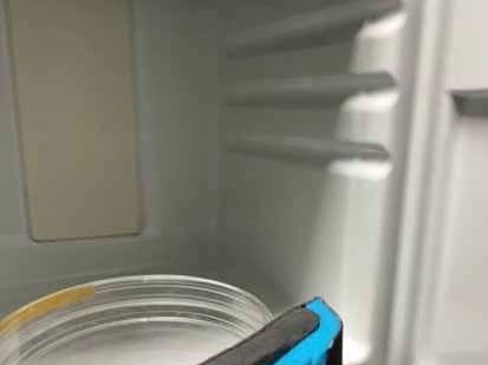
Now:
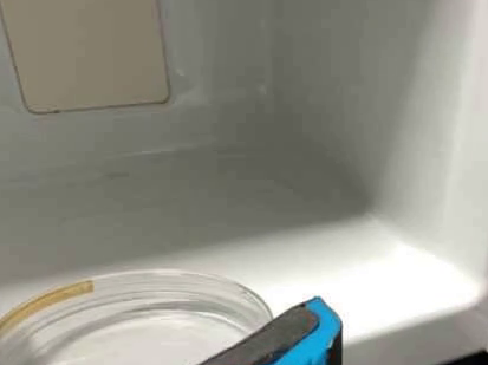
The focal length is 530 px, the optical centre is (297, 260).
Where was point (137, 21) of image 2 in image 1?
[123, 177]
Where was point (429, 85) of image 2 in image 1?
[327, 226]
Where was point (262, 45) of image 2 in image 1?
[212, 194]
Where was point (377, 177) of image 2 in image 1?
[297, 285]
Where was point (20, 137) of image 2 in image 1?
[25, 258]
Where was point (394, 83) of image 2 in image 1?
[306, 224]
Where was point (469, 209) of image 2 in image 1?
[355, 302]
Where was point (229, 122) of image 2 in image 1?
[185, 247]
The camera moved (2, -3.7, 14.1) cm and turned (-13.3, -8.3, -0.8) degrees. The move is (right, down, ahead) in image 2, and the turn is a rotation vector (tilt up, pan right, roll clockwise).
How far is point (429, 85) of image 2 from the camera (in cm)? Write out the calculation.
Match in image 1: (327, 226)
Lens distortion: small
With the camera's turn undone = (327, 226) rotated by (13.3, 8.3, 0.8) degrees = (410, 97)
Disparity in x = 410 − 429 = -19 px
Pixels from centre = 410 − 297 = 113 px
Depth = (focal length × move right − pixels from centre × move ahead) / disparity = (530 × 2 − 113 × 14.1) / (-19) = (1060 − 1593.3) / (-19) = -533.3 / (-19) = 28.1 cm
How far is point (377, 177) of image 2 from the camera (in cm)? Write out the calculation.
Match in image 1: (297, 285)
Lens distortion: small
With the camera's turn undone = (297, 285) rotated by (13.3, 8.3, 0.8) degrees = (376, 161)
Disparity in y = 161 − 177 = -16 px
Pixels from centre = 161 − 260 = -99 px
Depth = (focal length × move down − pixels from centre × move ahead) / disparity = (530 × (-3.7) − (-99) × 14.1) / (-16) = (-1961 − (-1395.9)) / (-16) = -565.1 / (-16) = 35.3 cm
